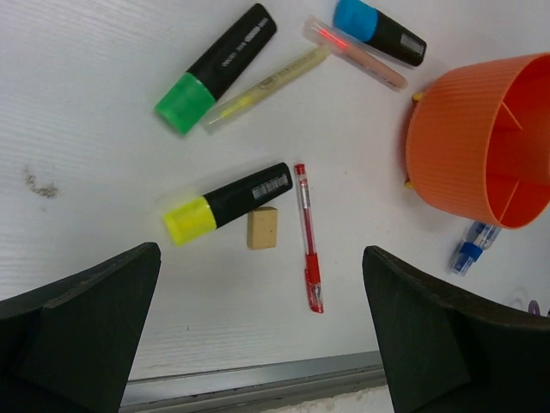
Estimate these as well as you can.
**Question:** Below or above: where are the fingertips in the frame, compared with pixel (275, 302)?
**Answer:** above

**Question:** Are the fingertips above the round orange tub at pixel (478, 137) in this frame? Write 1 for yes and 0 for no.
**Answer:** 0

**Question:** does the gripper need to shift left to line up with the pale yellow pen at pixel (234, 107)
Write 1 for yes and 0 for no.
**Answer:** 1

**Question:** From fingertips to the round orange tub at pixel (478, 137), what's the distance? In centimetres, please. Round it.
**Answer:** approximately 21 centimeters

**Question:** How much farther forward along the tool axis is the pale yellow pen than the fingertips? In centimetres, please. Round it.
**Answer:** approximately 13 centimeters

